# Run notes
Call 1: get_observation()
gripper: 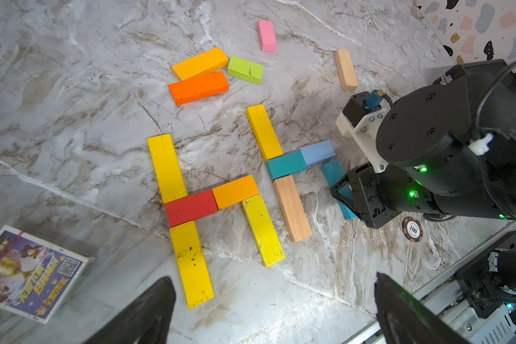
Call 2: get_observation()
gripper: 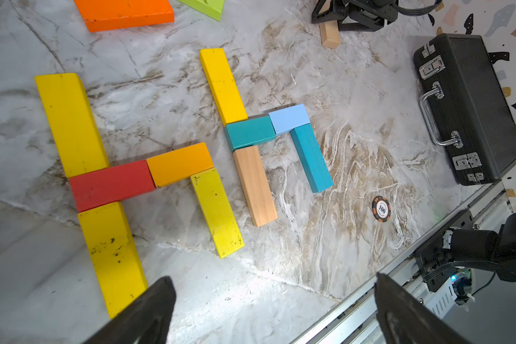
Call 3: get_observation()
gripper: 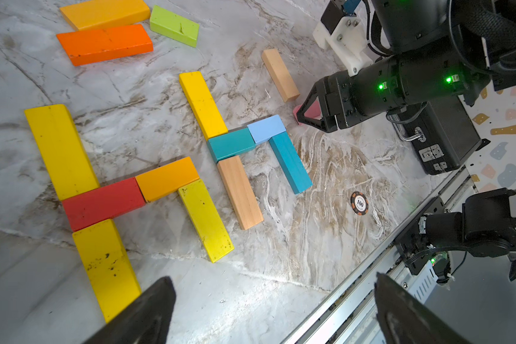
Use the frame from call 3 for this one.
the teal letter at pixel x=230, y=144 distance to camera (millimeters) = 273
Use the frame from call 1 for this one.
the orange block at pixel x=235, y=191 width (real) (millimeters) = 30
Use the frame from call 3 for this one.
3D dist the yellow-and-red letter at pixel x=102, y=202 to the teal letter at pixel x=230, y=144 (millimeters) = 145
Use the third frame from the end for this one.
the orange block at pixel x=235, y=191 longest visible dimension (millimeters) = 59
